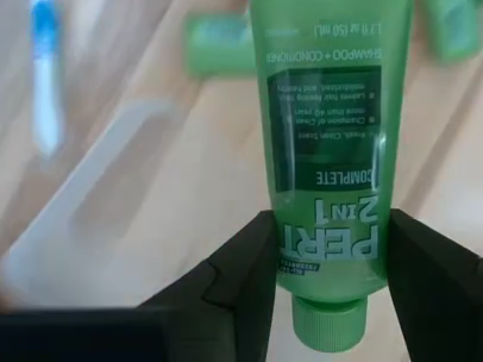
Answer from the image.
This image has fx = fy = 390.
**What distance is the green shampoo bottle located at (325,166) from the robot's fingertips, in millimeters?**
29 millimeters

